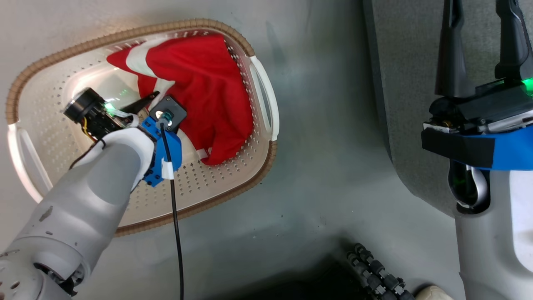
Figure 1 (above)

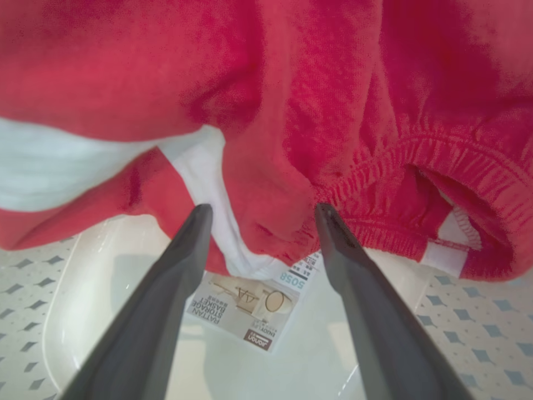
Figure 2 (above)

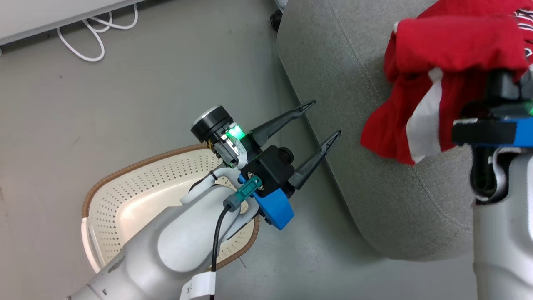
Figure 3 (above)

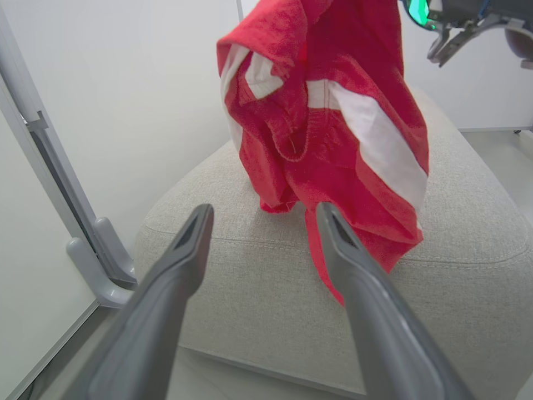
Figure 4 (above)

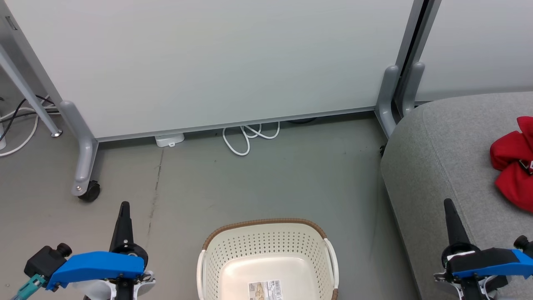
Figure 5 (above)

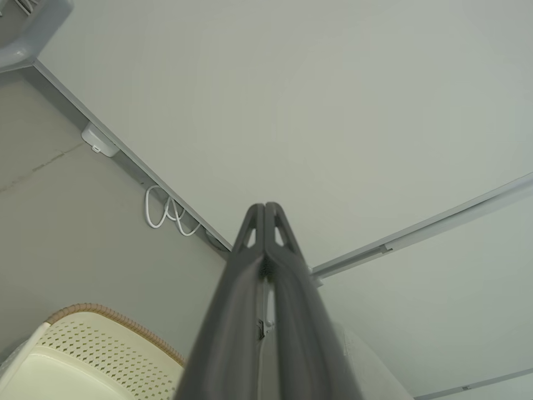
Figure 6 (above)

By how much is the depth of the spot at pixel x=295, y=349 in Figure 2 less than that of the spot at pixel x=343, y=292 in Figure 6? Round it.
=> 33 inches.
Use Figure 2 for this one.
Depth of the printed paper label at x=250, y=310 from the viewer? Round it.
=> 7 inches.
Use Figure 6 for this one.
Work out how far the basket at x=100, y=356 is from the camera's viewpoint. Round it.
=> 18 inches.
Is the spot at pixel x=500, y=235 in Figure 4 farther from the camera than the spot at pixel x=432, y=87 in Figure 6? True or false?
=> False.
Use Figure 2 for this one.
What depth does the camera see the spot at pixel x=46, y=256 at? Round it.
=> 6 inches.
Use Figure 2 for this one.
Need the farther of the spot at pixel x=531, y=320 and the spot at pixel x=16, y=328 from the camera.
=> The spot at pixel x=16, y=328.
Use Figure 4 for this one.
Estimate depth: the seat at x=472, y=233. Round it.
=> 11 inches.
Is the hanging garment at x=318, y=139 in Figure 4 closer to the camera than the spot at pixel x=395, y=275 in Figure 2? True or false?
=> False.
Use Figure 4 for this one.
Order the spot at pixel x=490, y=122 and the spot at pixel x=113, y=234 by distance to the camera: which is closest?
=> The spot at pixel x=113, y=234.
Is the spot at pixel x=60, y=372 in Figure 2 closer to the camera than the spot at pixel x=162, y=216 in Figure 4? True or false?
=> True.
